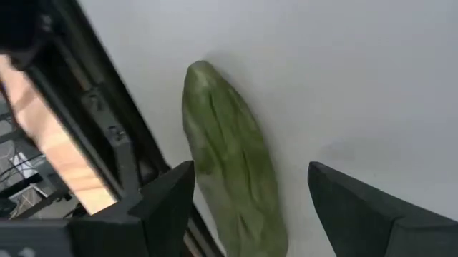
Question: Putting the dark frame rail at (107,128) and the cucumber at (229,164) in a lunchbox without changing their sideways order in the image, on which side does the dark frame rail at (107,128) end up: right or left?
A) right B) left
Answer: B

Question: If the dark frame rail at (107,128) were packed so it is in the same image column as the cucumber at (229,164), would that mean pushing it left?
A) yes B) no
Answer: B

